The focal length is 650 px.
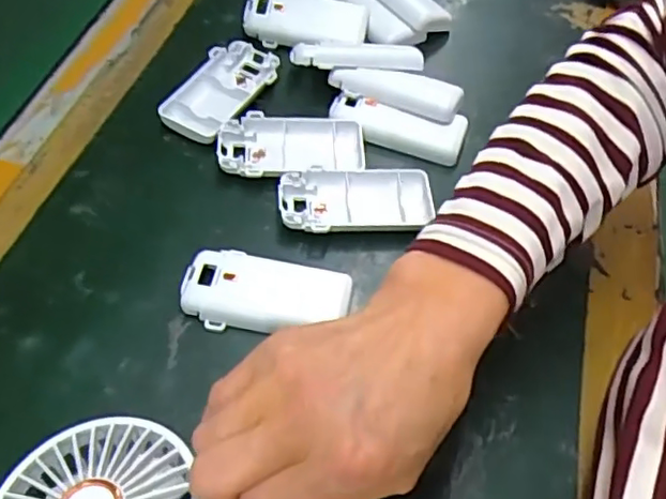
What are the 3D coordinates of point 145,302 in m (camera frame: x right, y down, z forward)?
(-0.106, 0.030, 0.368)

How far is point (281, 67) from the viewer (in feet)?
1.583

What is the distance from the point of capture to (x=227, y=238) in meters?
0.401

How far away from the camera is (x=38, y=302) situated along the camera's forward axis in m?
0.366

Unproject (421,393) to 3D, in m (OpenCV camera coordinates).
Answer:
(0.033, 0.053, 0.242)

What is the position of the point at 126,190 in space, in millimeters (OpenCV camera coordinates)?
(-132, -38, 419)

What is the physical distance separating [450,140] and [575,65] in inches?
5.43

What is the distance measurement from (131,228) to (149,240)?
0.048 ft

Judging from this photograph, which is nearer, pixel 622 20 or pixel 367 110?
pixel 622 20

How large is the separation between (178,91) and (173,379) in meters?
0.210

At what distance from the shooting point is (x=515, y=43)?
0.530 metres

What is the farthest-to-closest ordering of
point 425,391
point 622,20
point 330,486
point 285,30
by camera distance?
point 285,30
point 622,20
point 425,391
point 330,486

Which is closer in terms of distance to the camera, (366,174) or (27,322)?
(27,322)

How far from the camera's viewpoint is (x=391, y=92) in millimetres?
457

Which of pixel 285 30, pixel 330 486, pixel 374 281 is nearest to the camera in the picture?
pixel 330 486

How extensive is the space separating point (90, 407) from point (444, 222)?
202 millimetres

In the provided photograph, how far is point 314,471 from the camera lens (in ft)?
0.722

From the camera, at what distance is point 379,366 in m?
0.242

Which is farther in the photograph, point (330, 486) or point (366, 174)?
point (366, 174)

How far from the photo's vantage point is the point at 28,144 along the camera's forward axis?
433 millimetres

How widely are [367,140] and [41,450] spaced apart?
0.918ft

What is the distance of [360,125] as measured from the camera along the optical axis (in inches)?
17.68

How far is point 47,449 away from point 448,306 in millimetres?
181
